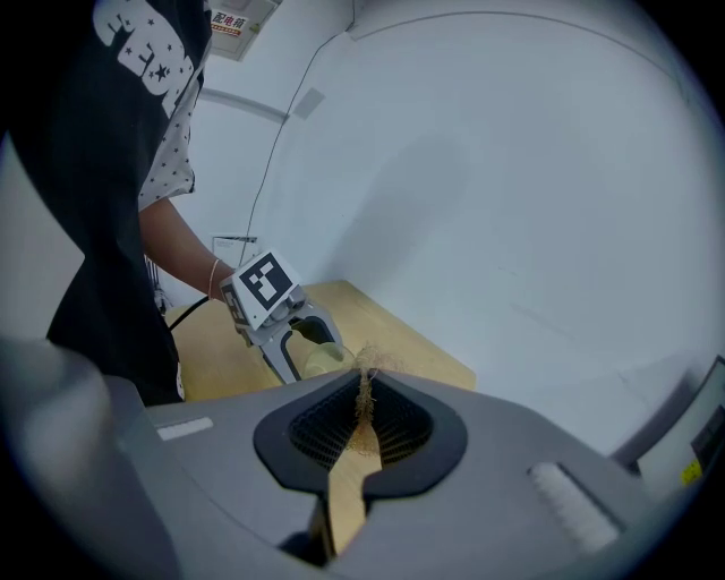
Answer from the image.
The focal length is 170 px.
What distance is point (x=274, y=381) from the camera at (centimeters)? Roughly is fine.
28
What distance is point (x=496, y=207) from the camera at (centimeters)? Roughly is fine.
37
What distance is point (x=485, y=278) from the camera at (centimeters)? Roughly is fine.
42
